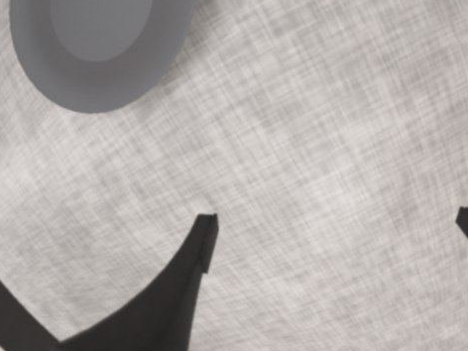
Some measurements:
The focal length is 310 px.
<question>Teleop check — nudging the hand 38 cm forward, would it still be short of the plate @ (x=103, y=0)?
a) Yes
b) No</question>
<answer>b</answer>
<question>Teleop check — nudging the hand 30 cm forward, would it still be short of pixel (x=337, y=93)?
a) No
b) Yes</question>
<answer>a</answer>
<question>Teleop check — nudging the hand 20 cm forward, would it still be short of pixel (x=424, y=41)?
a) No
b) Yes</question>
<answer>a</answer>
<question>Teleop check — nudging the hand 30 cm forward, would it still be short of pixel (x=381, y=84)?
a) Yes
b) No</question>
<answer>b</answer>
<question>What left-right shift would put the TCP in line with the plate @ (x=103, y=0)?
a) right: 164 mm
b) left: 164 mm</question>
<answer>b</answer>
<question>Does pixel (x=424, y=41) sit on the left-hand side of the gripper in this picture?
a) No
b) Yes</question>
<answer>a</answer>
